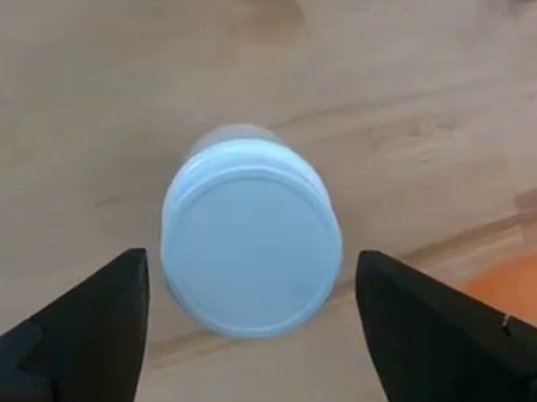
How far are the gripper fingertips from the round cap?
The gap is 0.5 inches.
